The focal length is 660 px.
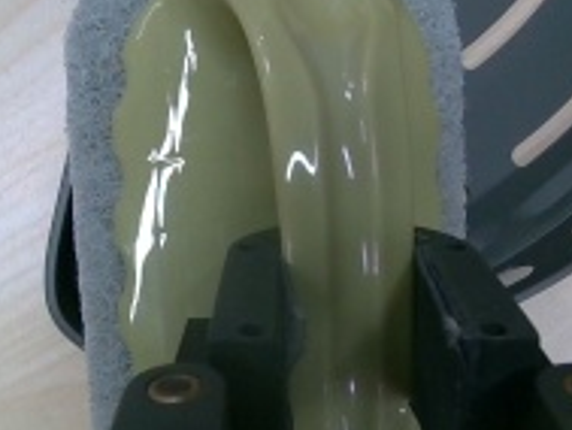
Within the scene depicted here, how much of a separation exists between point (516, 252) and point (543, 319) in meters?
0.031

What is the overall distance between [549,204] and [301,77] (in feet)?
0.595

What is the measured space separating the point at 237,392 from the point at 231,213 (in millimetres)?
33

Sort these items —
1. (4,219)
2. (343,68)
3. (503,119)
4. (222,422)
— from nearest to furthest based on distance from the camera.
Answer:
1. (222,422)
2. (343,68)
3. (4,219)
4. (503,119)

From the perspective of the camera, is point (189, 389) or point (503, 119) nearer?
point (189, 389)

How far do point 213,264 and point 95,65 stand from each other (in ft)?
0.121

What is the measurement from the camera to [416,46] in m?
0.107

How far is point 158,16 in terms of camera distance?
9.8 cm

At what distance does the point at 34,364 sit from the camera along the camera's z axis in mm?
219

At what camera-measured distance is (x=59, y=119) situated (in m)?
0.216

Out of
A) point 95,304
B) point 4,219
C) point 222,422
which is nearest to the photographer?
point 222,422

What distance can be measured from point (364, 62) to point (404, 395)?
0.048 m

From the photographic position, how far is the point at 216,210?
0.326ft

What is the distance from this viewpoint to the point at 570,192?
24.4 centimetres

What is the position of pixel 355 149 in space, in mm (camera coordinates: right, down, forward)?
(10, -9, 92)

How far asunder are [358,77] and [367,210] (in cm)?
1.9

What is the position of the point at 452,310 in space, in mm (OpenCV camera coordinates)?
(20, 12, 79)

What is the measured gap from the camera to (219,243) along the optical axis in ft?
0.327

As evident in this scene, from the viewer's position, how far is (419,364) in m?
0.090

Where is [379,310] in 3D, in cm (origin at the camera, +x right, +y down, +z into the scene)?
(1.3, 1.4, 9.3)

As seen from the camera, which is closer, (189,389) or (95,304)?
(189,389)

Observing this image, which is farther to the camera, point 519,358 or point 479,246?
point 479,246

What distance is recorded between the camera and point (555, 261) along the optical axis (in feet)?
0.705
